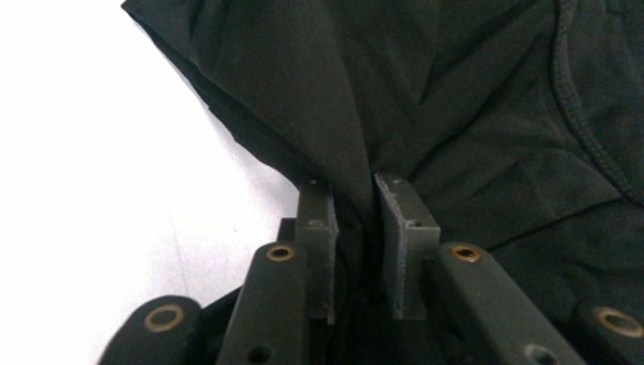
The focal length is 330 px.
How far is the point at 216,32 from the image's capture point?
97 mm

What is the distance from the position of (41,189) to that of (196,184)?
0.05 meters

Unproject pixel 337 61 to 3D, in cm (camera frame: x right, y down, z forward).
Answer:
(0.5, -3.6, 9.8)

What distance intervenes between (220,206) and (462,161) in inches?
3.44

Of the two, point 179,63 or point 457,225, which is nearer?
point 179,63

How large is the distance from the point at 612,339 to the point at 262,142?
0.282 feet

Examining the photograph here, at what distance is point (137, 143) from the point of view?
109mm

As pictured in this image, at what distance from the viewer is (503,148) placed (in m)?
0.12

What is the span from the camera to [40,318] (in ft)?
0.32

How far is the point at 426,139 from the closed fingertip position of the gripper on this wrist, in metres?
0.04

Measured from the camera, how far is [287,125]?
0.312ft

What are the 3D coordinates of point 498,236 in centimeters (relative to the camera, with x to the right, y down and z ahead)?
(6.5, 2.0, 12.1)

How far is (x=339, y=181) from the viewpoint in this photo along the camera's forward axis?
0.314 ft

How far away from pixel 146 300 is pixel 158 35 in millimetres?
81

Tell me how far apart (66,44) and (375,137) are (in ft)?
0.37

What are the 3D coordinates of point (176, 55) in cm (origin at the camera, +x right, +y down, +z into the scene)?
(-4.2, -3.7, 9.6)

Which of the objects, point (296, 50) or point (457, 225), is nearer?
point (296, 50)

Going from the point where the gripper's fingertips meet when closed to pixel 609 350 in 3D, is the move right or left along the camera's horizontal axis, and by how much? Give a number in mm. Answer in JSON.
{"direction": "right", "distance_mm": 35}

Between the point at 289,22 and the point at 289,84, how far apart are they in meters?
0.02

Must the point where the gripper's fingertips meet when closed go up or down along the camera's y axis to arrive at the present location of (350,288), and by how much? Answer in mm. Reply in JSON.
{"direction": "down", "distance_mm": 23}

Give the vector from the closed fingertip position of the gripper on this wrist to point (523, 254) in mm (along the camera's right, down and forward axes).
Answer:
(70, 22, 16)

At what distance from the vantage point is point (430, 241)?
0.07 metres

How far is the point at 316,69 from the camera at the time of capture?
0.316 feet

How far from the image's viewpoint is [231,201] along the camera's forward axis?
0.11m
